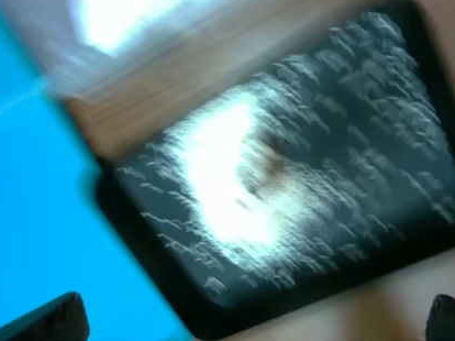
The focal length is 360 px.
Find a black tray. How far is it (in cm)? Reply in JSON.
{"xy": [313, 184], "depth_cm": 29.4}
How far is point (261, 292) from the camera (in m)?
0.335
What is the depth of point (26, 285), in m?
0.372
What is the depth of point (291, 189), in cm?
29.7
